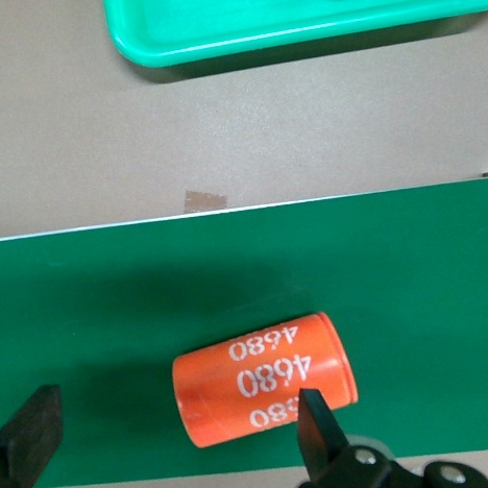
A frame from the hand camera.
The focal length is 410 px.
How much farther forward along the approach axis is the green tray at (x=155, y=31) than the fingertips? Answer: approx. 126mm
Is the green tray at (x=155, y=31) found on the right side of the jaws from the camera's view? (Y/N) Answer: N
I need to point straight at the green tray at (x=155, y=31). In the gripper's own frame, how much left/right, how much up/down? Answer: 24mm to the left / 193mm up
